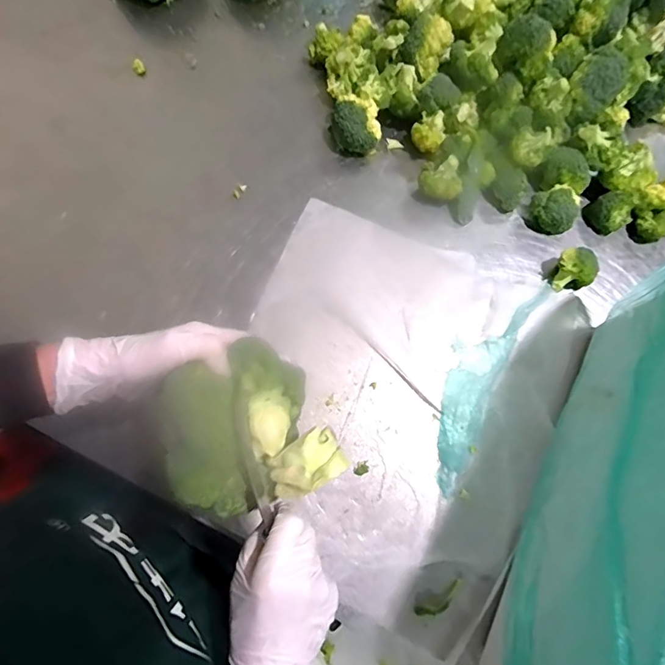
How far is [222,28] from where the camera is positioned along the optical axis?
25.87 inches

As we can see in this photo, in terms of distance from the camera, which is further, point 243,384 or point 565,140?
point 565,140

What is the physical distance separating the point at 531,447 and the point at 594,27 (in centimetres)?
50.6

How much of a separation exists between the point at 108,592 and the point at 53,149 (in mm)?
581

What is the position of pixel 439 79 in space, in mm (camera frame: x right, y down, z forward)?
(137, -325, 578)

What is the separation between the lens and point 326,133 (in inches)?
24.58

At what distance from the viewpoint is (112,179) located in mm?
592

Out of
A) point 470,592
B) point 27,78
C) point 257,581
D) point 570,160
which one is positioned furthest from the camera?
point 27,78

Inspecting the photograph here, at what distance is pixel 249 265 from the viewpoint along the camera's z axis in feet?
1.88

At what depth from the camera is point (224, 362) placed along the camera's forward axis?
348mm

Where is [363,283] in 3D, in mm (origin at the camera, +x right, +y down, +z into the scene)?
(38, -61, 560)

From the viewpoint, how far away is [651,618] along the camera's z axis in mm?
266

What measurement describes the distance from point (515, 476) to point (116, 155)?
63.3cm

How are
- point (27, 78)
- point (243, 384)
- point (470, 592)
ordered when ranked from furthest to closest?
point (27, 78)
point (470, 592)
point (243, 384)

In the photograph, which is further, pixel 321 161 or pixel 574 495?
pixel 321 161

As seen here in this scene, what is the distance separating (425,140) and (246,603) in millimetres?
550

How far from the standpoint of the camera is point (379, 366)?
53.3 centimetres

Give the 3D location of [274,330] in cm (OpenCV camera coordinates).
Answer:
(-7.0, -0.2, 54.6)

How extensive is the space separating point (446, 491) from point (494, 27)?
567 millimetres

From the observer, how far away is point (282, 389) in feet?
1.28

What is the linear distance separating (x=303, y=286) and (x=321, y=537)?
0.946 ft

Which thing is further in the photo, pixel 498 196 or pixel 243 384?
pixel 498 196

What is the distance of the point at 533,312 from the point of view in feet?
1.82
